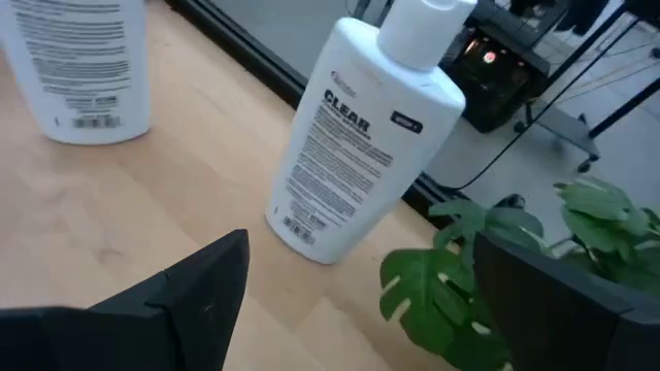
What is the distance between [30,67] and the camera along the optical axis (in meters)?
0.178

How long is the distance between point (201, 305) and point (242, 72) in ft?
1.001

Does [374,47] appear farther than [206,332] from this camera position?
Yes

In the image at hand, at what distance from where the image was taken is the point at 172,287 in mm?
66

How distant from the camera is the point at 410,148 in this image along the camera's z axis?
0.483ft

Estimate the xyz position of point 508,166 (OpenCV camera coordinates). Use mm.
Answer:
(1146, -138, 2143)

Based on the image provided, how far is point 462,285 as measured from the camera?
0.538 feet

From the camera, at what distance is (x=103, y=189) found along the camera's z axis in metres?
0.215

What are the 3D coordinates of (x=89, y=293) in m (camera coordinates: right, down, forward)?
(-0.131, 0.057, 0.178)

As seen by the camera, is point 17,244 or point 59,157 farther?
point 59,157

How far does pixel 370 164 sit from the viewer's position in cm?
15.9

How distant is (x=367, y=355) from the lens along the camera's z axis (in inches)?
8.29

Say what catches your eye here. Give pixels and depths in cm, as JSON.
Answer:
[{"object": "plant", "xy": [429, 293], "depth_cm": 16.4}]

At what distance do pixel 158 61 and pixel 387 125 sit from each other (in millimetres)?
260

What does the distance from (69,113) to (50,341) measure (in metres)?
0.219

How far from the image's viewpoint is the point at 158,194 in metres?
0.226

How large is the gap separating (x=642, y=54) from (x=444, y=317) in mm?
4069
